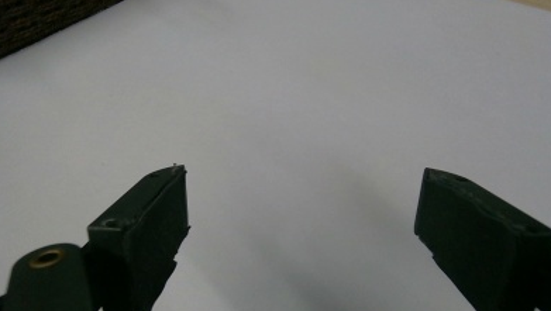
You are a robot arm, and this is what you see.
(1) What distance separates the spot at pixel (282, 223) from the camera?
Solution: Somewhere near 182 millimeters.
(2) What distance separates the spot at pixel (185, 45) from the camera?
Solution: Somewhere near 294 millimeters.
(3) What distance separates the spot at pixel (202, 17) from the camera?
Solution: Somewhere near 322 millimeters.
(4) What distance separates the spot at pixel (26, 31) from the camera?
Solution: Somewhere near 297 millimeters.
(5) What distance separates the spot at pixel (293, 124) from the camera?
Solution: Somewhere near 227 millimeters.
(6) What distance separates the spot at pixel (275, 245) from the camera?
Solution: Somewhere near 174 millimeters.
